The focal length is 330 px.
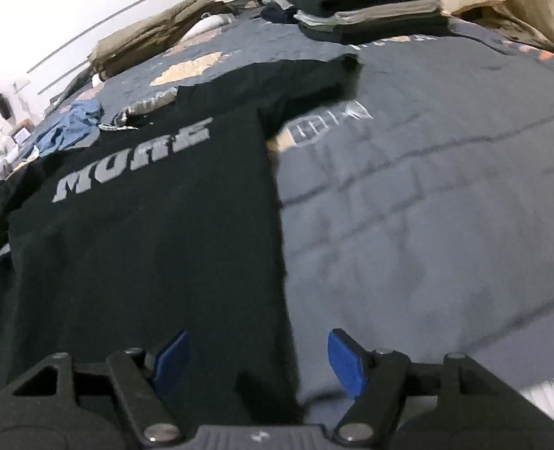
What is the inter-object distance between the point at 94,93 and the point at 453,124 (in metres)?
1.375

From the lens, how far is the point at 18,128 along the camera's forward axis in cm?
158.2

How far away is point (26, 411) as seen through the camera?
0.048 meters

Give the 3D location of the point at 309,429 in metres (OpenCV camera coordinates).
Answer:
(0.007, 0.042, 0.059)

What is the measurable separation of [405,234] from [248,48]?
2.575 feet

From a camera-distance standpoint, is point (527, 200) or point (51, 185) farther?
point (51, 185)

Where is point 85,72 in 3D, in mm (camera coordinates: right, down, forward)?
(-1011, -855, 1430)

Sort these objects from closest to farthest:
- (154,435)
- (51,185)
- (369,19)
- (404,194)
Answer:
1. (154,435)
2. (404,194)
3. (51,185)
4. (369,19)

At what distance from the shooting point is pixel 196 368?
186 mm

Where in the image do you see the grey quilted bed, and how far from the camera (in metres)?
(441, 179), 0.241 metres

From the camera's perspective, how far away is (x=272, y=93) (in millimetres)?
418

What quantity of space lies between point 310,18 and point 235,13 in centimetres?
97.4

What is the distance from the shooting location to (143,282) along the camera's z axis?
253mm

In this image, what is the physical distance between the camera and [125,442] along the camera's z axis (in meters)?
0.049

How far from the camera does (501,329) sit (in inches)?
6.08

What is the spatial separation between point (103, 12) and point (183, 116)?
60.27 inches

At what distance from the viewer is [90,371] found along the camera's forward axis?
0.070 m

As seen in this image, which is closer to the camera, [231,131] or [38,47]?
[231,131]
